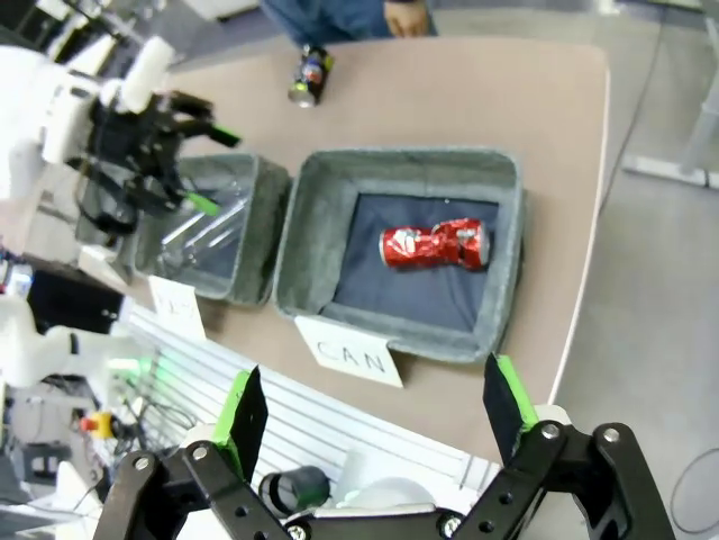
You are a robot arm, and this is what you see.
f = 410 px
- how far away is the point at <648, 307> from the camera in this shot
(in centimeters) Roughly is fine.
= 107
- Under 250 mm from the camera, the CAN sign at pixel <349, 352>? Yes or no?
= no
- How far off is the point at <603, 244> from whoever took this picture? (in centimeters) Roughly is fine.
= 118
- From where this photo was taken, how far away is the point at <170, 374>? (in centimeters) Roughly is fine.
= 88
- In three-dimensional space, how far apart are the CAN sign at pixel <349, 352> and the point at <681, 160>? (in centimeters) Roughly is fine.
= 139
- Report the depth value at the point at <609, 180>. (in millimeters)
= 1211
